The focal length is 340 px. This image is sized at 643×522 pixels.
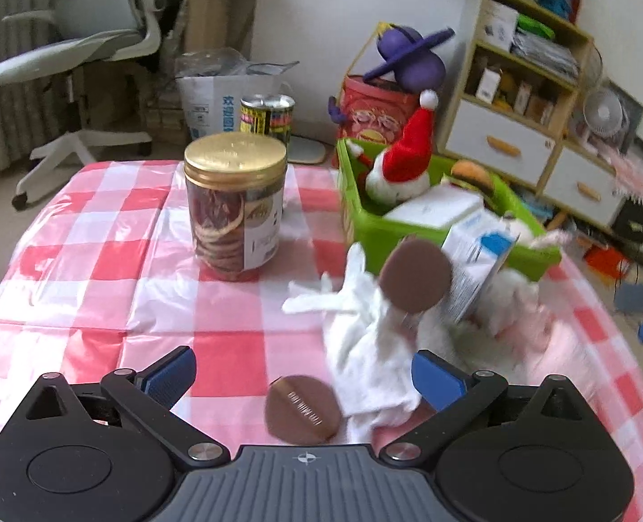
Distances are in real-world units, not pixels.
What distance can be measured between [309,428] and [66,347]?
0.637 feet

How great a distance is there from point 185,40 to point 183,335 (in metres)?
1.125

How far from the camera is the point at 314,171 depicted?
0.463 m

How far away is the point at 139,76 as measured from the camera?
3.784ft

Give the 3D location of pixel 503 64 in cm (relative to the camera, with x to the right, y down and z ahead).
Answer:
(61.0, -65.8, 85.8)

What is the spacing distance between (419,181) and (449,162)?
0.407 ft

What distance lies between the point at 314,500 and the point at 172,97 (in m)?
1.294

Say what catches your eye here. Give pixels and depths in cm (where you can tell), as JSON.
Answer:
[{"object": "tall can", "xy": [268, 119], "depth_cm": 28.7}, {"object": "white rag", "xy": [365, 332], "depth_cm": 20.9}, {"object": "gold lid", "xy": [235, 155], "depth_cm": 23.7}, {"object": "Santa hat toy", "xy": [401, 170], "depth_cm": 32.9}, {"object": "green bin", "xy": [397, 237]}]

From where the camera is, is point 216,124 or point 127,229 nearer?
point 127,229

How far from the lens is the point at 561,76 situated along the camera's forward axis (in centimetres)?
70.3

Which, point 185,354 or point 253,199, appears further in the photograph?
point 253,199

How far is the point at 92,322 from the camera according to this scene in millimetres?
221

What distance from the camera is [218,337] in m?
0.238

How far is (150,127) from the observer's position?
113.2 cm

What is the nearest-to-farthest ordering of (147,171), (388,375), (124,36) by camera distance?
(388,375) < (147,171) < (124,36)

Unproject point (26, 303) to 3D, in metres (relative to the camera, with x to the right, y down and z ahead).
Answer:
(-0.268, 0.035, 0.216)

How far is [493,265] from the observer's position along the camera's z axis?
197 millimetres

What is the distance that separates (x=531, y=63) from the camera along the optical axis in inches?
28.31
